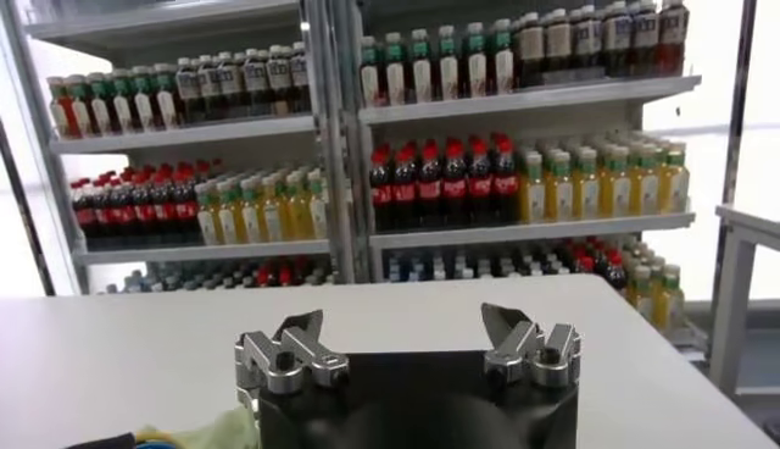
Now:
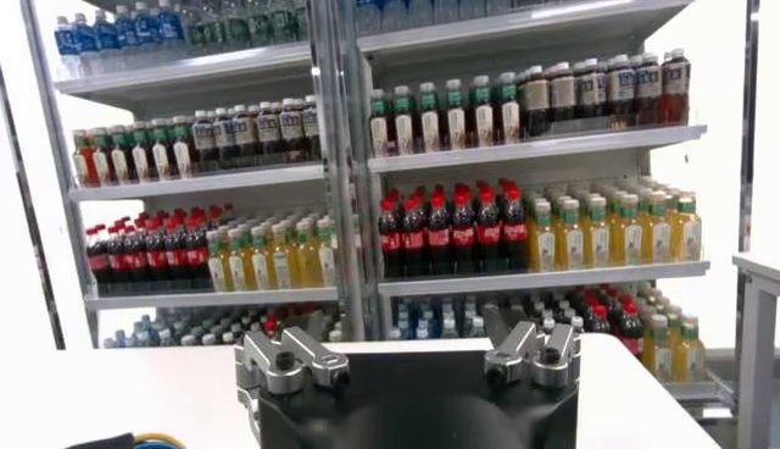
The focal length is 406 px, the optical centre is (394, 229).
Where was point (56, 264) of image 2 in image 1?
[41, 217]
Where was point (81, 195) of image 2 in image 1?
[62, 148]
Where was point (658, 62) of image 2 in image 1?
[656, 10]
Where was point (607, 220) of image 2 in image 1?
[597, 173]
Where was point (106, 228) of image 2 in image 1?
[91, 182]
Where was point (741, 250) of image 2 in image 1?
[725, 202]
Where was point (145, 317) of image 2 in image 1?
[136, 272]
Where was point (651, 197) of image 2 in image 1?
[641, 149]
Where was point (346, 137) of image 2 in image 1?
[336, 87]
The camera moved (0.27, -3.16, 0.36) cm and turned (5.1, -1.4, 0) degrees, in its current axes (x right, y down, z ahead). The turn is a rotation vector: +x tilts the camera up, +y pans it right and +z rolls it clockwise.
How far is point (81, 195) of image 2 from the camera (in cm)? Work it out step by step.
Same point in image 1: (62, 148)
Lens distortion: small
With the camera's turn undone = (62, 148) rotated by (-5.1, 1.4, 0) degrees = (83, 186)
Shift in y = 186 − 195 = -9 px, too small to triangulate
Estimated depth ≈ 127.1 cm
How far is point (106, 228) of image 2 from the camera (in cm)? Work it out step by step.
Same point in image 1: (91, 182)
Lens distortion: small
With the camera's turn undone = (91, 182) rotated by (-5.1, 1.4, 0) degrees = (108, 219)
Shift in y = 219 − 228 = -9 px, too small to triangulate
Estimated depth ≈ 135.8 cm
